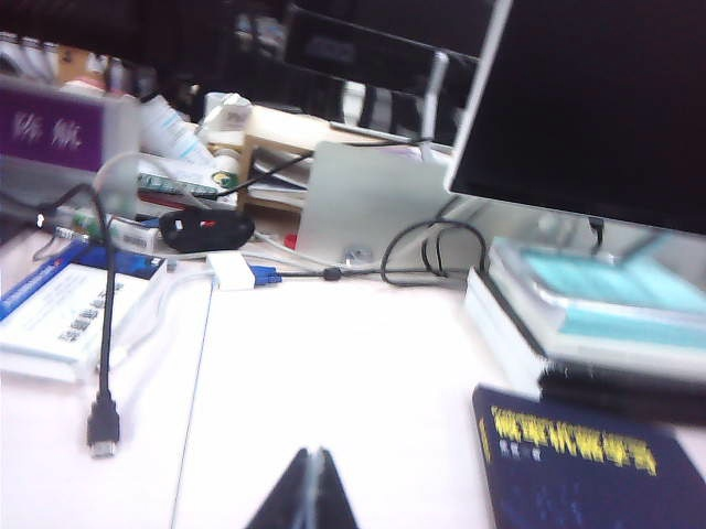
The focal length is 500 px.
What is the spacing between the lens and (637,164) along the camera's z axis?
505 millimetres

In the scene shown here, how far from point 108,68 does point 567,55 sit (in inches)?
19.91

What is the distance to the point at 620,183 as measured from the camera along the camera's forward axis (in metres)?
0.512

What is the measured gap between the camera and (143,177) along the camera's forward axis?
61.0 centimetres

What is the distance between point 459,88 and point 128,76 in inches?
17.86

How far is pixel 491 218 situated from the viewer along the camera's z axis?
2.168 feet

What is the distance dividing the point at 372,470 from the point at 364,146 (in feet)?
1.349

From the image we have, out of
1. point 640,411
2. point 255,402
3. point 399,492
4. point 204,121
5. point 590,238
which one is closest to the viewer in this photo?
point 399,492

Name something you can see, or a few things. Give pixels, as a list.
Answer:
- black cable plug (103, 423)

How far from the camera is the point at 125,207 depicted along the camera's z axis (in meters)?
0.594

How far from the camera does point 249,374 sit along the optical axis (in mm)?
442

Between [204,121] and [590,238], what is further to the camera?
[204,121]

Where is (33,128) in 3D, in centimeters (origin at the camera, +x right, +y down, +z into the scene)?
(-34.3, -14.4, 52.4)

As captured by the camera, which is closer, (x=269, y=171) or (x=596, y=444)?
(x=596, y=444)

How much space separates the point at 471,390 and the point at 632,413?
17.0 cm

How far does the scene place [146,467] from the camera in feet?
1.098

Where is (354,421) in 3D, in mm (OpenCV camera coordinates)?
(-7, 132, 424)

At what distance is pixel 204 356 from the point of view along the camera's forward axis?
0.448 metres
